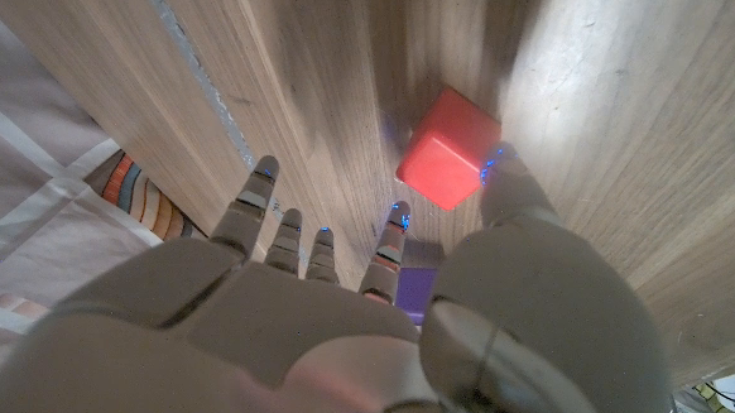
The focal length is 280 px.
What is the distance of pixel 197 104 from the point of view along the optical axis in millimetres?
264

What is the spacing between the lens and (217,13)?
0.187 metres

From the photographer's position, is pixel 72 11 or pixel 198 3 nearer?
pixel 198 3

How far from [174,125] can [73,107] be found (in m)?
0.177

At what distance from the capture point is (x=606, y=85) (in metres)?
0.133

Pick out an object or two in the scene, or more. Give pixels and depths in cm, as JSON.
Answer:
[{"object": "red block", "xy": [451, 150], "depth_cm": 13.7}]

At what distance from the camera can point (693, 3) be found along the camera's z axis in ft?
0.348

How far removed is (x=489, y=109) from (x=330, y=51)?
10.0cm

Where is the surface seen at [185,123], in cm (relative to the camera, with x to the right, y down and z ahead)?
(-18.9, -8.0, 29.5)

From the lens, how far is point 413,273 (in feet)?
0.922

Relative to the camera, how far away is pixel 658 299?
0.215m

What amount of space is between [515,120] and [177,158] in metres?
0.380

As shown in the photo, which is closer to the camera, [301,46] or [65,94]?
[301,46]

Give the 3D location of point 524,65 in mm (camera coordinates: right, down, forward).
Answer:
(77, -64, 141)

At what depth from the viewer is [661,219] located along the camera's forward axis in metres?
0.169

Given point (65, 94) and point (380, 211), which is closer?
point (380, 211)

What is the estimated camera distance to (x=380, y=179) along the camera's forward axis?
0.240 metres

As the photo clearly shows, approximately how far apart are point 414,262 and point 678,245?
20.0 cm
